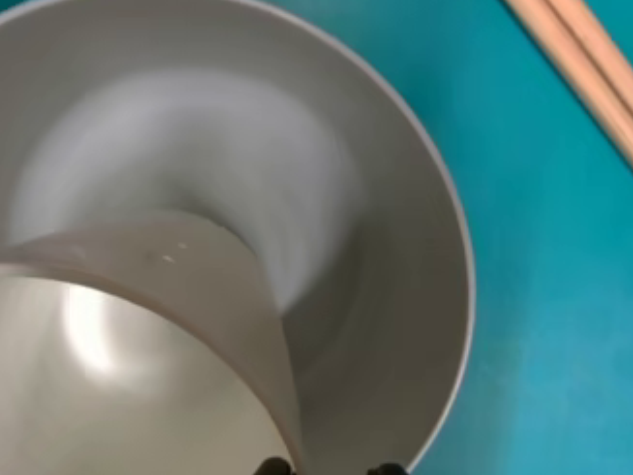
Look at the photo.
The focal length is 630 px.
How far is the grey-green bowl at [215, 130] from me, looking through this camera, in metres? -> ~0.15 metres
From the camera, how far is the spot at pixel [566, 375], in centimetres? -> ~18 centimetres
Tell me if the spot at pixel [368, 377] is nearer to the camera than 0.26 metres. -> yes
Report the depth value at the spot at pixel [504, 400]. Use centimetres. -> ~18 centimetres
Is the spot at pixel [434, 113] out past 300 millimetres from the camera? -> no
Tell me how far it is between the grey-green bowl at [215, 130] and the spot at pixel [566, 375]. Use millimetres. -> ~120 millimetres
